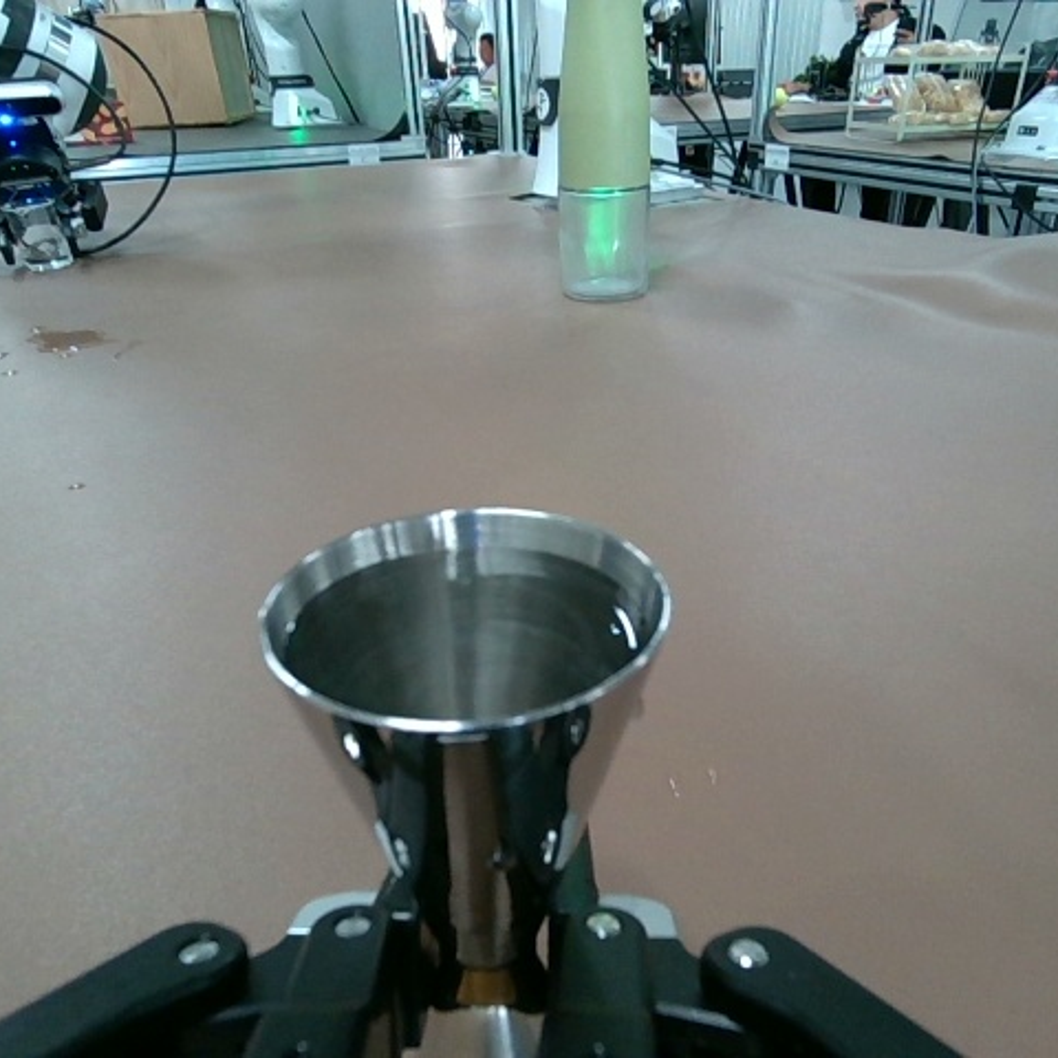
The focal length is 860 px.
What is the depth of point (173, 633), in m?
0.294
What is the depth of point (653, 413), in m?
0.464
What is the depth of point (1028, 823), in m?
0.211
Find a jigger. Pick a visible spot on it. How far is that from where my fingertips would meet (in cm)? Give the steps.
Where the fingertips would meet: pixel (498, 860), depth ~ 16.4 cm
Jigger: pixel (468, 651), depth ~ 11.8 cm
Forward = object depth - fingertip depth = 11.8 - 16.4 = -4.6 cm
Right of the fingertips ~ -0.1 cm
Down from the fingertips ~ -4.7 cm
Total distance = sqrt(forward**2 + right**2 + down**2) = sqrt((-4.6)**2 + (-0.1)**2 + (-4.7)**2) = 6.6 cm
